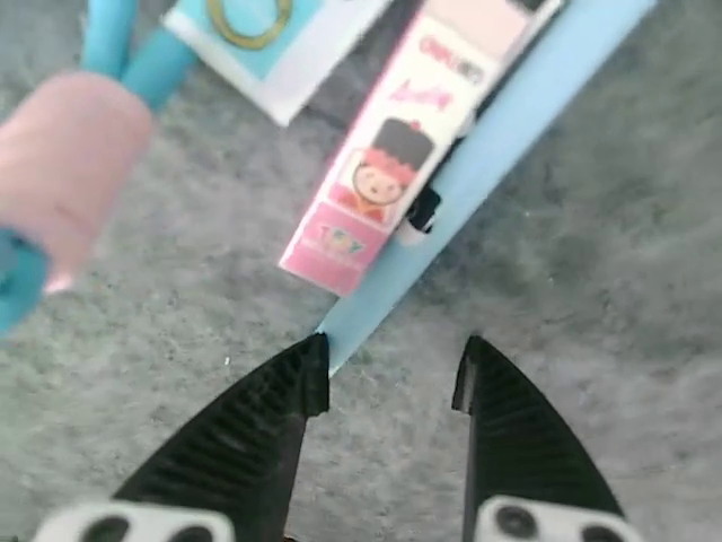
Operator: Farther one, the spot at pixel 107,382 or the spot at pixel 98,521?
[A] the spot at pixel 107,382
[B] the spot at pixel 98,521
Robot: [A] the spot at pixel 107,382
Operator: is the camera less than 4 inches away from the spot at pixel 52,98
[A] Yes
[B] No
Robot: [A] Yes
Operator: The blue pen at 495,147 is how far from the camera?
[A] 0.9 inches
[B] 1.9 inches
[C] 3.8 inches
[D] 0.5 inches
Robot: [C] 3.8 inches
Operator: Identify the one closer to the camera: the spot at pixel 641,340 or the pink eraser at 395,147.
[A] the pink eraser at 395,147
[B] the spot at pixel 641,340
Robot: [A] the pink eraser at 395,147
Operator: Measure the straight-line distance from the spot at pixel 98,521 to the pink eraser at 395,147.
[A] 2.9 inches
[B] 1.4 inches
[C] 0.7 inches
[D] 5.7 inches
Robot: [A] 2.9 inches
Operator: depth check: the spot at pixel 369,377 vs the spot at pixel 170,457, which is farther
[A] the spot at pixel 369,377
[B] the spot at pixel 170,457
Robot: [A] the spot at pixel 369,377
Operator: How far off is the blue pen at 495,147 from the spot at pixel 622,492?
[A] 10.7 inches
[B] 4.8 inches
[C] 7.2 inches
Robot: [B] 4.8 inches
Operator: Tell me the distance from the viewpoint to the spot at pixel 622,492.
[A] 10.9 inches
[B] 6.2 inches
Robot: [B] 6.2 inches
